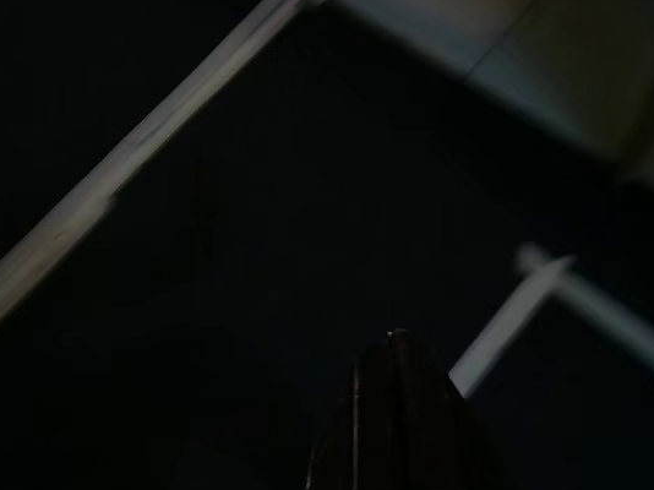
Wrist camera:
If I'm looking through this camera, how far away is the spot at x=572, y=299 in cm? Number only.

57.0

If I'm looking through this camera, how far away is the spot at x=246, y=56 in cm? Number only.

79.6

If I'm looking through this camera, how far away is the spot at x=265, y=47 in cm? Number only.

80.4

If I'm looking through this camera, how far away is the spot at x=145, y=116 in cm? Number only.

78.1

